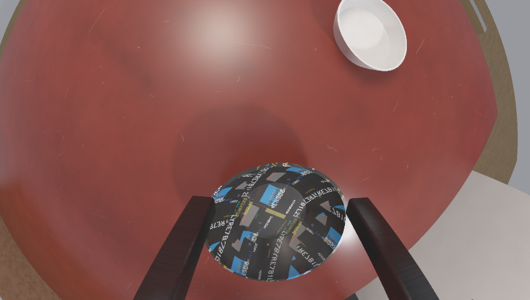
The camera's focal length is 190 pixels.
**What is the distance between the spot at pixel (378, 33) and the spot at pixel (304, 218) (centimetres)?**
22

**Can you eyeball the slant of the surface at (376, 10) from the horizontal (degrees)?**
74

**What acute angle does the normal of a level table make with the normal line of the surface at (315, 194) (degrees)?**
48

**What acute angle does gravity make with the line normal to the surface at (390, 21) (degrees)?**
76

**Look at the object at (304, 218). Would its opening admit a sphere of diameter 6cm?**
yes

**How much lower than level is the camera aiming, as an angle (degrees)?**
77

